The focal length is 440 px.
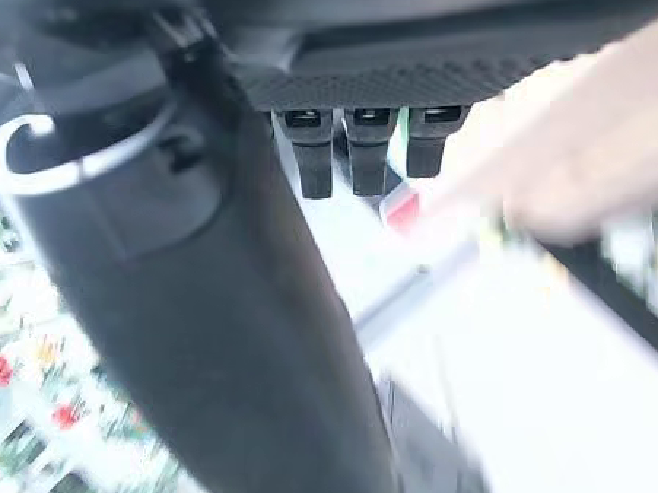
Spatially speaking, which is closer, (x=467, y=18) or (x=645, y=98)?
(x=467, y=18)

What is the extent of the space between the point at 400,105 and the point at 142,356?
0.201ft

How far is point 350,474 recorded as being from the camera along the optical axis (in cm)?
8.7

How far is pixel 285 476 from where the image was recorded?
8.3cm

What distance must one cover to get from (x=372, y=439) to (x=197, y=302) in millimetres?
49

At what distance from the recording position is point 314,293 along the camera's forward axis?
0.069 metres

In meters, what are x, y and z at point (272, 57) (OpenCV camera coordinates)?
(-0.007, -0.023, 0.053)

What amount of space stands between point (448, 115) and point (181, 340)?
4.04 inches

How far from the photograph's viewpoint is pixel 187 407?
0.233 ft

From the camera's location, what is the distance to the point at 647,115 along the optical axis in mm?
250

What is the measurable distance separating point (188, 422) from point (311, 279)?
0.032m

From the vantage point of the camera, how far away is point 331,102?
8.0 centimetres

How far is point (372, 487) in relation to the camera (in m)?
0.094

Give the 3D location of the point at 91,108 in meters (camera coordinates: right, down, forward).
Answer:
(-0.027, -0.016, 0.048)

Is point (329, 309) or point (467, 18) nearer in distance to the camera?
point (467, 18)

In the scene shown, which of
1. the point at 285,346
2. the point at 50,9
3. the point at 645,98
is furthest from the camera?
the point at 645,98

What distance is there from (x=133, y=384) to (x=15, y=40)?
1.91 inches

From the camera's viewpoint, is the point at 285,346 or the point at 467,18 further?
the point at 285,346

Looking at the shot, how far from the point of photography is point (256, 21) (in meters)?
0.047

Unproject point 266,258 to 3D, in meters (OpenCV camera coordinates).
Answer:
(-0.009, 0.002, 0.061)

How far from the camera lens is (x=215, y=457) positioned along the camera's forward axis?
0.257 feet

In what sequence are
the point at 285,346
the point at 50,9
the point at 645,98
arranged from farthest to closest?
1. the point at 645,98
2. the point at 285,346
3. the point at 50,9

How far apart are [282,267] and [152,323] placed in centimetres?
2.0
